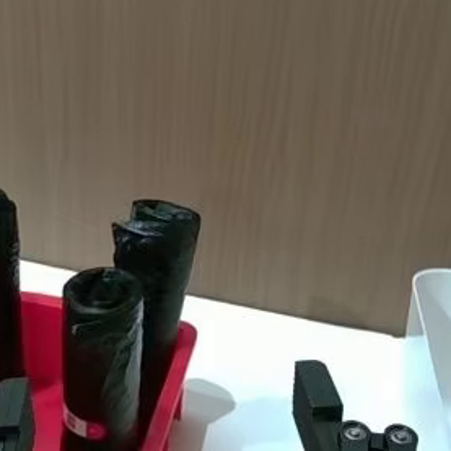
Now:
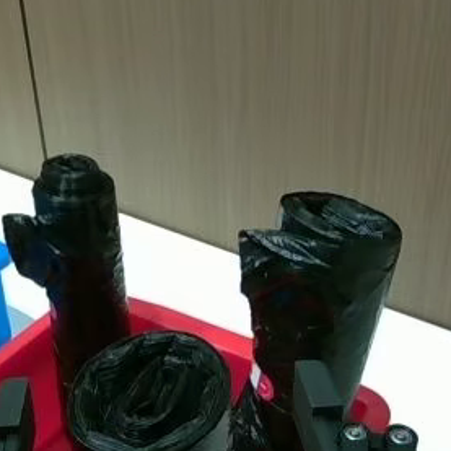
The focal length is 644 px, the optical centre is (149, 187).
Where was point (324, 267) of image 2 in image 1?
[163, 237]
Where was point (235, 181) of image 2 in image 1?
[58, 211]
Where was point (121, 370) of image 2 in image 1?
[82, 285]
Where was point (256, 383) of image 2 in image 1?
hidden
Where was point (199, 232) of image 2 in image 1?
[27, 254]
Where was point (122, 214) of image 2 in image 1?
out of view
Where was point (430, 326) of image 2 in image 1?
[203, 301]
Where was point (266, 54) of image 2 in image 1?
[82, 116]
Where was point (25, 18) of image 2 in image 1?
out of view
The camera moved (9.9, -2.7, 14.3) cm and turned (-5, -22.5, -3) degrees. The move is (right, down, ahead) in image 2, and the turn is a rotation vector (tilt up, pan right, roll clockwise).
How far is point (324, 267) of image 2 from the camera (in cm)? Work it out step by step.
Match in image 1: (163, 237)
Lens distortion: small
With the camera's turn undone = (163, 237) rotated by (5, 22.5, 3) degrees = (430, 190)
Shift in x = 430 - 324 = 106 px
Pixels from centre = 430 - 149 = 281 px
Depth = (focal length × move right - pixels from centre × move ahead) / shift = (644 × 9.9 - 281 × 14.3) / 106 = (6375.6 - 4018.3) / 106 = 2357.3 / 106 = 22.2 cm
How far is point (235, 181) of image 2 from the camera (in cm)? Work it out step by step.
Match in image 1: (58, 211)
Lens distortion: small
With the camera's turn undone = (58, 211) rotated by (5, 22.5, 3) degrees = (315, 156)
Shift in x = 315 - 235 = 80 px
Pixels from centre = 315 - 149 = 166 px
Depth = (focal length × move right - pixels from centre × move ahead) / shift = (644 × 9.9 - 166 × 14.3) / 80 = (6375.6 - 2373.8) / 80 = 4001.8 / 80 = 50.0 cm
